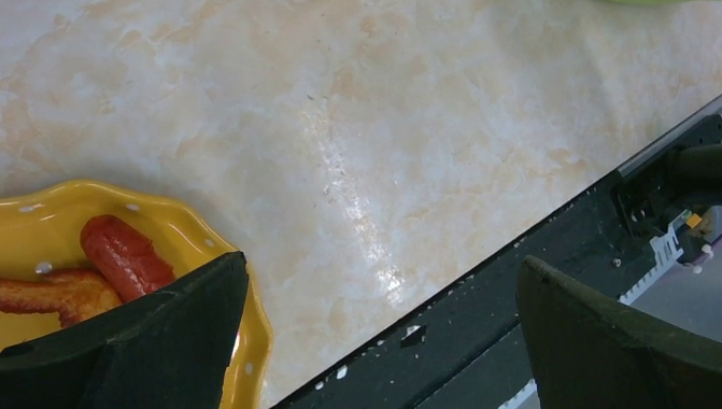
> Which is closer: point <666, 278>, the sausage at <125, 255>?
The sausage at <125, 255> is closest.
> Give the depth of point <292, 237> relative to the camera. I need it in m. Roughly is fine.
Point <292, 237> sits about 0.32 m away.
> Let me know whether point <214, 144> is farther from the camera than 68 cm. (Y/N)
N.
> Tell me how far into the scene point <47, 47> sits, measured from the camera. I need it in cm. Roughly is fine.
I'd estimate 26 cm.
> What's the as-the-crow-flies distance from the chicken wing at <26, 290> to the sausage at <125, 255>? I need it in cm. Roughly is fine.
5 cm
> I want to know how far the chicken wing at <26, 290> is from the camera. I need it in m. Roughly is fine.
0.24 m, roughly.
